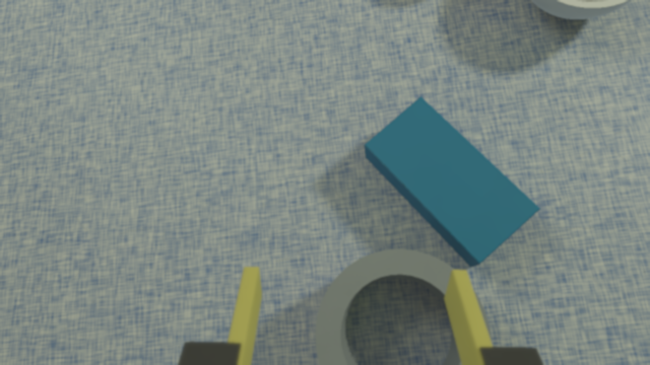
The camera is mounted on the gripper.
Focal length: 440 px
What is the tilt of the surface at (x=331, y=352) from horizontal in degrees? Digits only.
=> 0
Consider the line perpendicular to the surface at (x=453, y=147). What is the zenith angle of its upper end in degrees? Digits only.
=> 0
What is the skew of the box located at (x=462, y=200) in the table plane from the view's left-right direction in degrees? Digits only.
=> 50
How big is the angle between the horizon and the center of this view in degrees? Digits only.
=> 74
